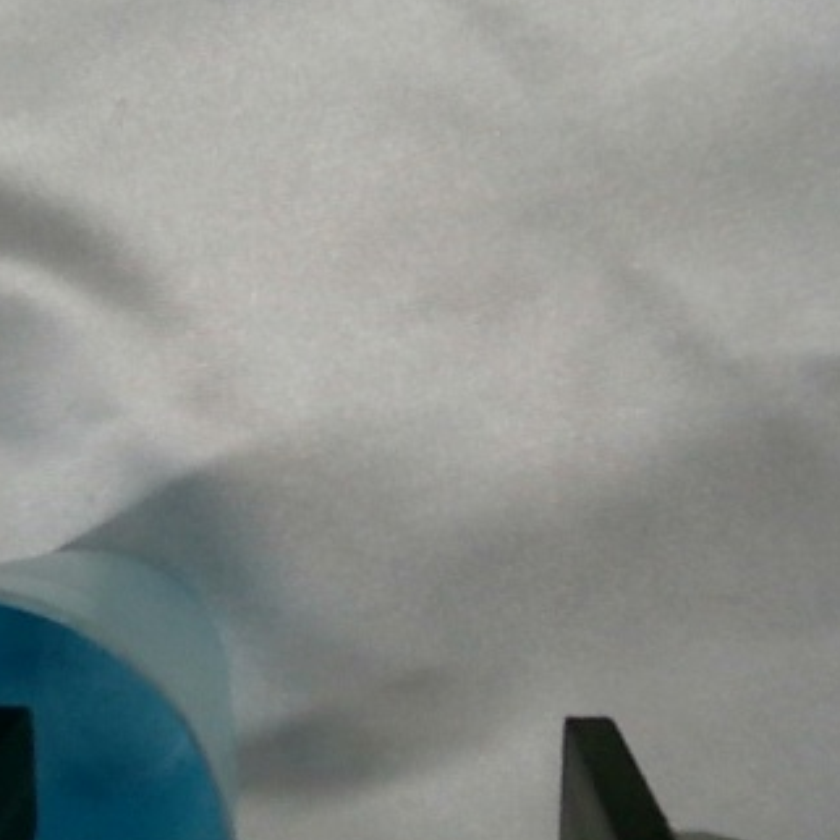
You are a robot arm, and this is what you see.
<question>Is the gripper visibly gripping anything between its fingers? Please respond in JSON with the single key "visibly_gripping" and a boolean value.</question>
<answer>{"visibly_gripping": false}</answer>
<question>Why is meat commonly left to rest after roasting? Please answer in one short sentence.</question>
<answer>Resting allows the meat to retain more of its juices when it is carved.</answer>
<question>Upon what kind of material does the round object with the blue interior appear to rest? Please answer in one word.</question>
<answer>Cloth</answer>
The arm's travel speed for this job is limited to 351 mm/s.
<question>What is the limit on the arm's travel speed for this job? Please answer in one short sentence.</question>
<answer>The arm's travel speed is limited to 351 mm/s.</answer>
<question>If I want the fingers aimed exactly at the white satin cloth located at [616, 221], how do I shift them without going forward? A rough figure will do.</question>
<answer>right by 2 inches, then up by 4 inches</answer>
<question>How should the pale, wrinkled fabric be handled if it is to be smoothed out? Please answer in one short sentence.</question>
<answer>It should be pulled gently outward from its edges, after anything resting on it has been removed.</answer>
